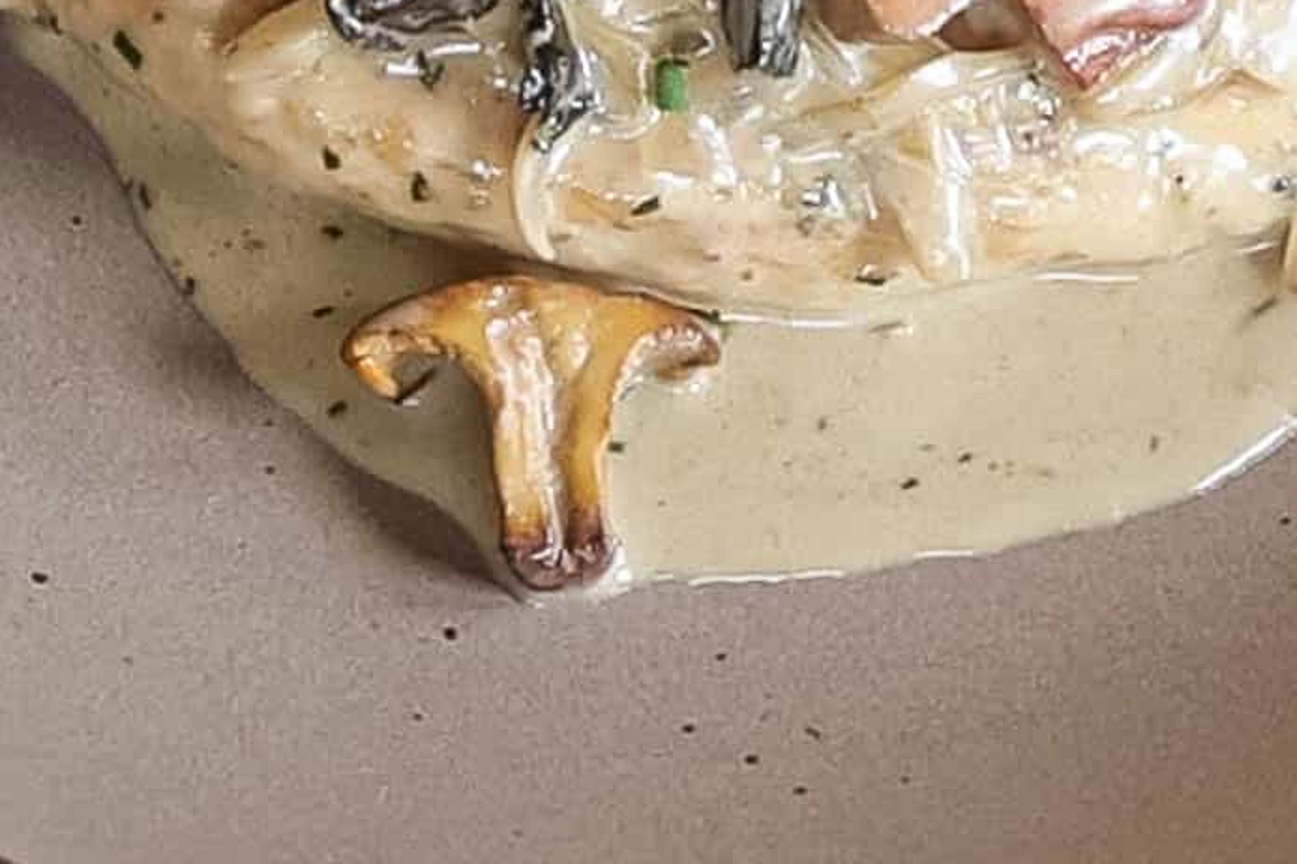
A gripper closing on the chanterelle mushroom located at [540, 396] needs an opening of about 3.1 centimetres.
